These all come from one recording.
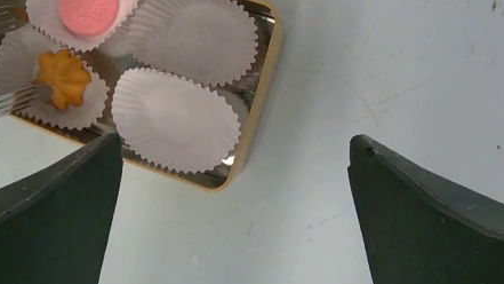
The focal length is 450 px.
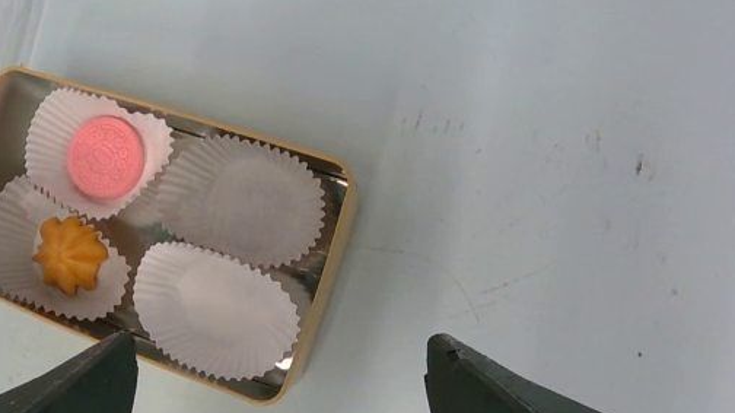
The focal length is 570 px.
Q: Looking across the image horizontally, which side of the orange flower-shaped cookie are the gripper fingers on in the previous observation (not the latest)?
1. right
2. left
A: 1. right
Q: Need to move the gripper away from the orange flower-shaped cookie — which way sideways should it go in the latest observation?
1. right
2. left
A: 1. right
